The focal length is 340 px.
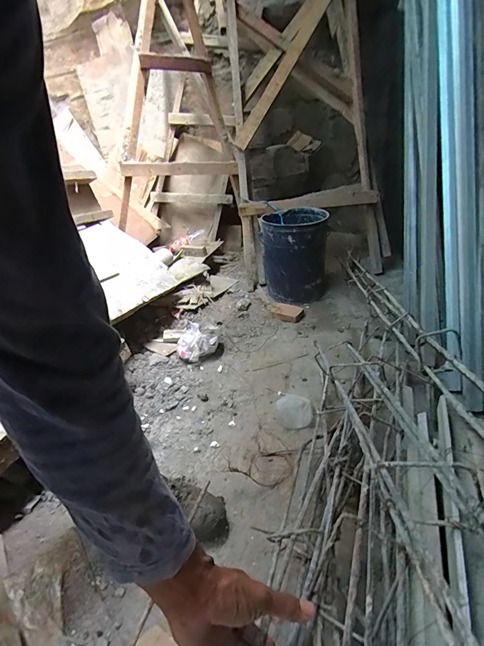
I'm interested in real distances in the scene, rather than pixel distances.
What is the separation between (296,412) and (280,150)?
2166mm

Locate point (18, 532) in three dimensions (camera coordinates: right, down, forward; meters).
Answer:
(-0.465, 0.434, 0.712)

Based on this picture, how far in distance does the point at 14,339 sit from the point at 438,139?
52.80 inches

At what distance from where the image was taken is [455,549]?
365mm

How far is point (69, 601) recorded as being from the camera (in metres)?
0.599

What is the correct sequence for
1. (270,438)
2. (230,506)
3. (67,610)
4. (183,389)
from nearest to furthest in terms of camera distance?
(67,610)
(230,506)
(270,438)
(183,389)

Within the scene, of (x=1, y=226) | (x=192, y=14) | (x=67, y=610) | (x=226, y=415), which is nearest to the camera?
(x=1, y=226)

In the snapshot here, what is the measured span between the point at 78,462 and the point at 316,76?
252.8 centimetres

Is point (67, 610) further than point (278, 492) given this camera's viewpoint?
No

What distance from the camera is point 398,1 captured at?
1650 millimetres

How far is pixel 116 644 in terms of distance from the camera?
0.549 metres

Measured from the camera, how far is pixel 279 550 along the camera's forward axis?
639mm

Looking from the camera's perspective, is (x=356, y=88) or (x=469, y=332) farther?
(x=356, y=88)

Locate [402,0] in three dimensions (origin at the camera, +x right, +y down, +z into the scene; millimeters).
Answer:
(764, -1533, 1629)

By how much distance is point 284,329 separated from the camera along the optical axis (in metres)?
1.440

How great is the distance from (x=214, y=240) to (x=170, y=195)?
1.450ft

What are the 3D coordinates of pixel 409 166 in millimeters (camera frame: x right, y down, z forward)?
(688, -641, 1404)

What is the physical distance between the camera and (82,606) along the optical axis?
59.3 centimetres

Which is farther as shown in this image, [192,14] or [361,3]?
[361,3]

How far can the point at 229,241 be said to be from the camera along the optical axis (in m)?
2.601

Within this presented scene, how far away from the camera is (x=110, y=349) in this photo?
29.2 cm

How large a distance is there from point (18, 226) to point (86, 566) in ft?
2.302

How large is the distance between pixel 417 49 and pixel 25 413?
197.1 cm
